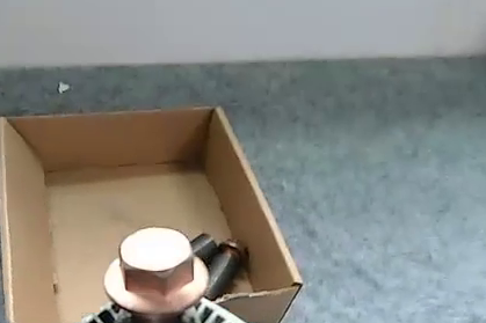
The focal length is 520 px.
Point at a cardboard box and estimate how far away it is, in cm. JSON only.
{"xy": [85, 180], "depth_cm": 37.4}
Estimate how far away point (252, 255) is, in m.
0.331
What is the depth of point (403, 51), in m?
0.542
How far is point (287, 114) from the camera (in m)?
0.459
